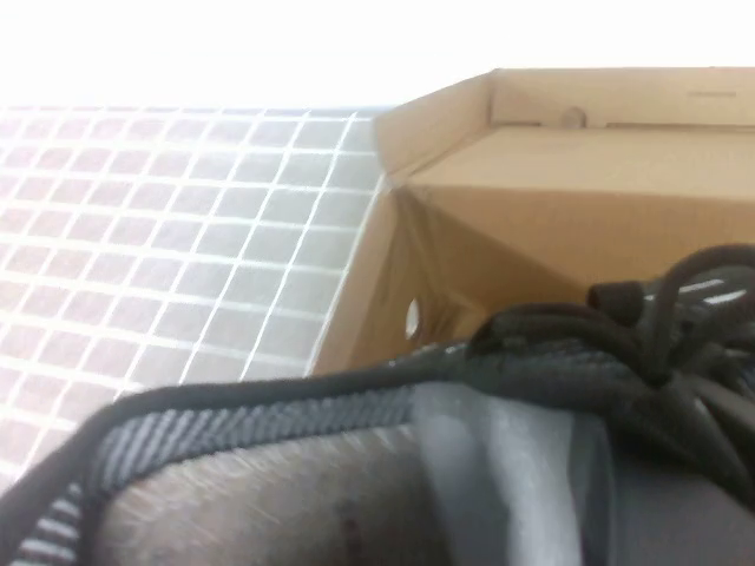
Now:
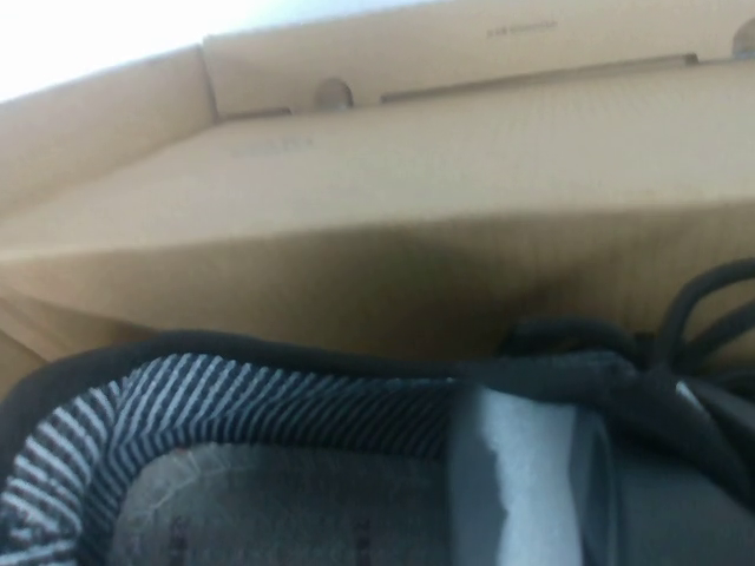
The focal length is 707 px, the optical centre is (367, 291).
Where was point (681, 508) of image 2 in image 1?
on the gripper
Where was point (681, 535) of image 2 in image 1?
on the gripper
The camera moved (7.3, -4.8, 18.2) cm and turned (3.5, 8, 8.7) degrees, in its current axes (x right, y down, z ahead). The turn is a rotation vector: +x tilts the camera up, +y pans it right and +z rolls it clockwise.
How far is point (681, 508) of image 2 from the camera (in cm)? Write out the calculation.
Same point in image 1: it moves with the camera, so can't triangulate
Depth by eye ≈ 6.8 cm
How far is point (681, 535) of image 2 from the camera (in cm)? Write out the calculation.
Same point in image 1: it moves with the camera, so can't triangulate
Depth by eye ≈ 6.1 cm
